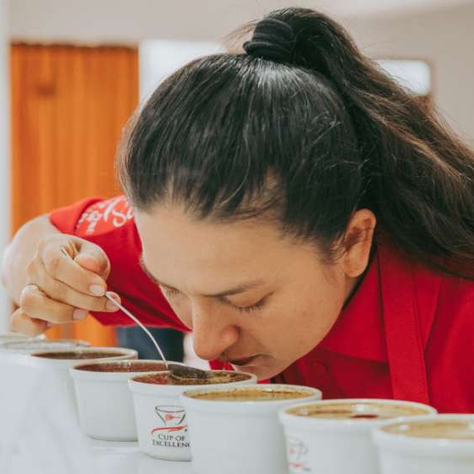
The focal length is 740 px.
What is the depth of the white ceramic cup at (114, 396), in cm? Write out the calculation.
Edge pixels: (70, 370), (166, 370)
Physical size ≈ 11.7 cm
Size in the image = 166 − 70 = 96 px
Distance from the camera = focal length × physical size / size in the image = 740 × 11.7 / 96 = 90.2 cm
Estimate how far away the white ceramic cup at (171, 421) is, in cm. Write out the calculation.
Edge pixels: (128, 381), (256, 381)
Physical size ≈ 13.8 cm
Size in the image = 256 − 128 = 128 px
Distance from the camera = focal length × physical size / size in the image = 740 × 13.8 / 128 = 79.8 cm
